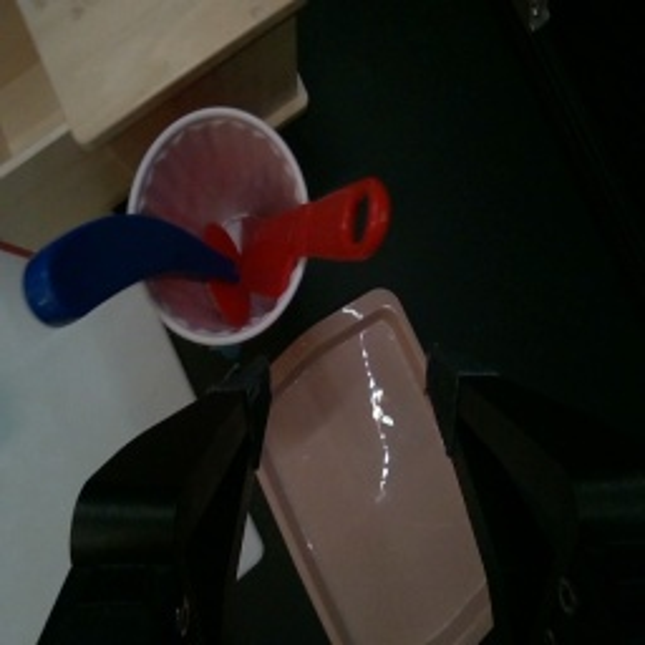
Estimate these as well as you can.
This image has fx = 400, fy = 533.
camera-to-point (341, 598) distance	0.31 m.
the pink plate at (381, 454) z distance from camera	0.32 m.
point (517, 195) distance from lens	0.33 m.
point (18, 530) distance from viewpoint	0.31 m.
